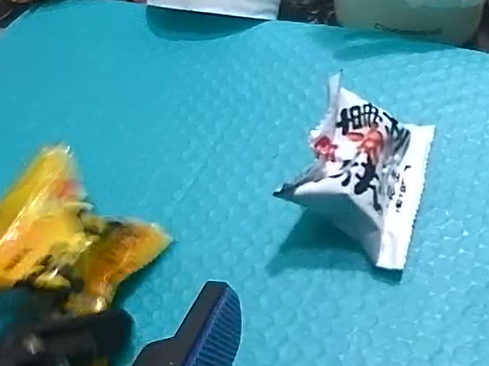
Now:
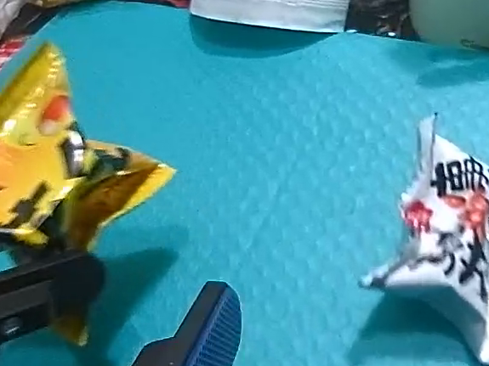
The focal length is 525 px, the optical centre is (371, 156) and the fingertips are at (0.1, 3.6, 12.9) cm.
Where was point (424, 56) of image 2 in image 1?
[342, 37]
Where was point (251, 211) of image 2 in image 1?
[192, 157]
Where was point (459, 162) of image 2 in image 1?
[359, 106]
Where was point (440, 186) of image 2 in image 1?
[344, 126]
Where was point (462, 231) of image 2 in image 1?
[358, 155]
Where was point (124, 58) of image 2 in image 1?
[87, 46]
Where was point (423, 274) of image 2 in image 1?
[325, 184]
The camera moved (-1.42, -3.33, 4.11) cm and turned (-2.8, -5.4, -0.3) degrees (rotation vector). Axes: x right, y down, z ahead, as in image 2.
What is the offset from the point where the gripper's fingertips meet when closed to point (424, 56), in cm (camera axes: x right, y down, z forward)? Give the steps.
In image 1: (342, 37)
Lens distortion: small
With the camera's turn undone = (342, 37) rotated by (2.8, 5.4, 0.3) degrees = (392, 10)
Shift in y = 10 - 56 = -46 px
Pixels from centre = 10 - 156 = -146 px
Depth = (focal length * move down - pixels from centre * move ahead) / shift = (525 * (-3.33) - (-146) * 4.11) / (-46) = (-1748.25 - (-600.06)) / (-46) = -1148.19 / (-46) = 25.0 cm
Right of the camera = (x - centre x) * depth / focal length = (424 - 371) * 25.0 / 525 = 2.5 cm
Down from the camera = (y - centre y) * depth / focal length = (56 - 156) * 25.0 / 525 = -4.8 cm
Offset = (right, down, depth) - fingertips = (2.5, -4.8, 25.0) - (0.1, 3.6, 12.9) = (2.4, -8.4, 12.1) cm
Would the fingertips close on that exact spot? no
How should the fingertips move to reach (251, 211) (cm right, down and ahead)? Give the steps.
In image 1: (192, 157)
Lens distortion: small
With the camera's turn undone = (192, 157) rotated by (2.8, 5.4, 0.3) degrees = (246, 131)
Shift in y = 131 - 211 = -80 px
Pixels from centre = 131 - 156 = -25 px
Depth = (focal length * move down - pixels from centre * move ahead) / shift = (525 * (-3.33) - (-25) * 4.11) / (-80) = (-1748.25 - (-102.75)) / (-80) = -1645.5 / (-80) = 20.6 cm
Right of the camera = (x - centre x) * depth / focal length = (251 - 371) * 20.6 / 525 = -4.7 cm
Down from the camera = (y - centre y) * depth / focal length = (211 - 156) * 20.6 / 525 = 2.2 cm
Offset = (right, down, depth) - fingertips = (-4.7, 2.2, 20.6) - (0.1, 3.6, 12.9) = (-4.8, -1.4, 7.7) cm
Would the fingertips close on that exact spot? no
